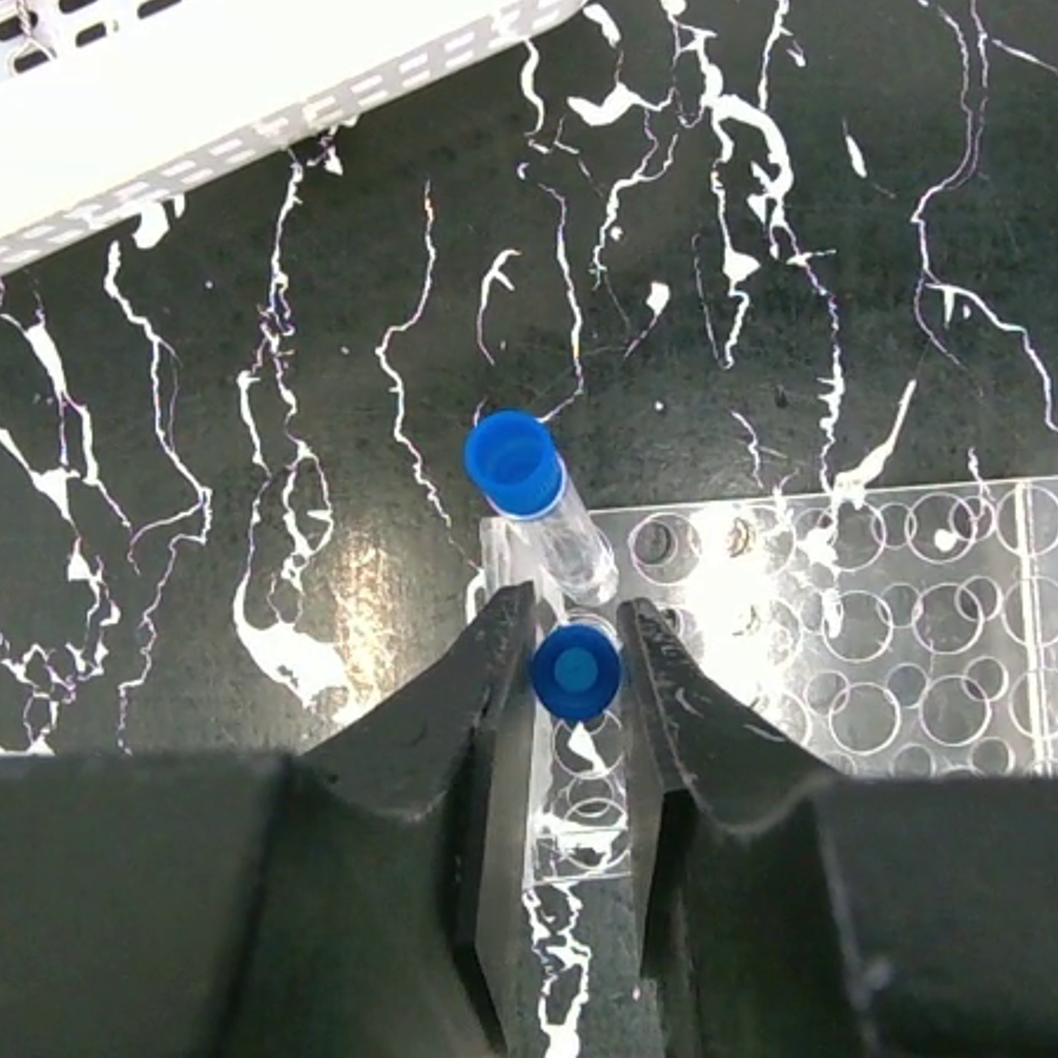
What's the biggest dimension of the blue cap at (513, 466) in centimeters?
1.6 cm
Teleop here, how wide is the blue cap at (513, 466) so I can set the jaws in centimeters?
1.2 cm
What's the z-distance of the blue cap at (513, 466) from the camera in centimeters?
12.9 cm
